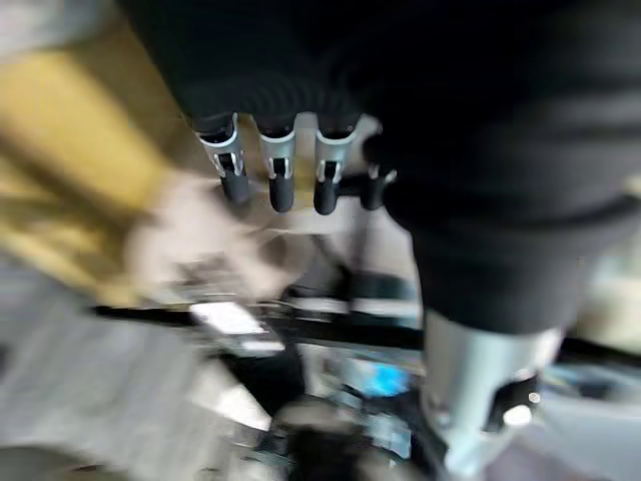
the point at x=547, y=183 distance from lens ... 8 cm
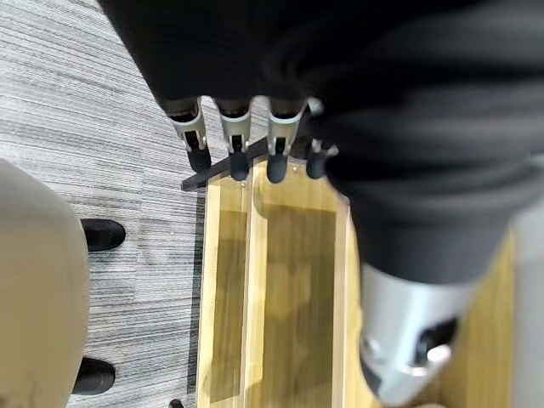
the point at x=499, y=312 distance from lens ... 34 cm
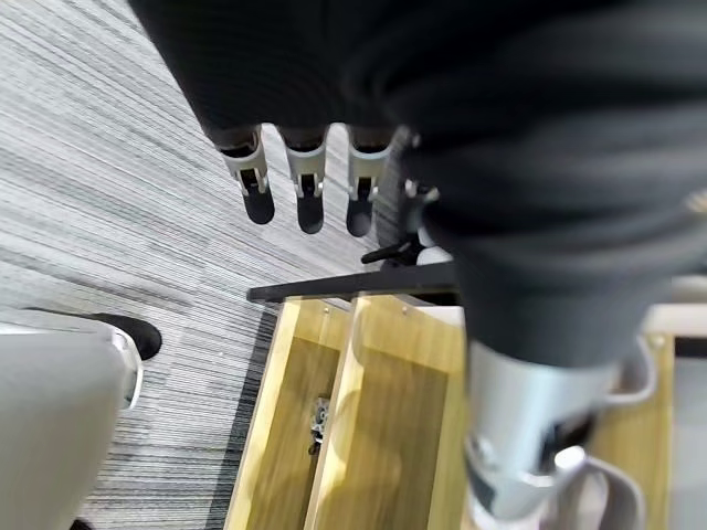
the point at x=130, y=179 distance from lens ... 52 cm
